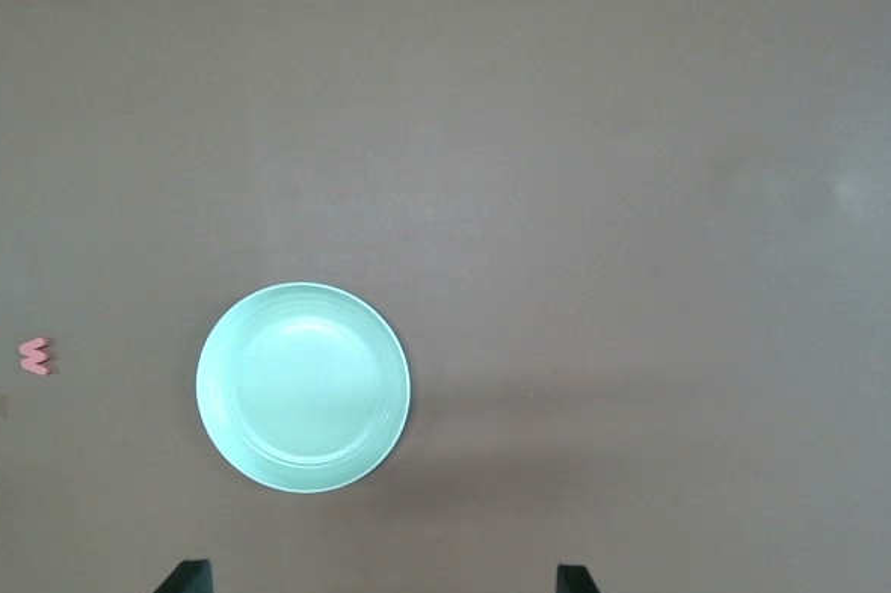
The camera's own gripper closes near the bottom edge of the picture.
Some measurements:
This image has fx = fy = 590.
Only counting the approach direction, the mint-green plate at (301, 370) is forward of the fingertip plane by 40.1cm.
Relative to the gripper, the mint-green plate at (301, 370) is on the left.
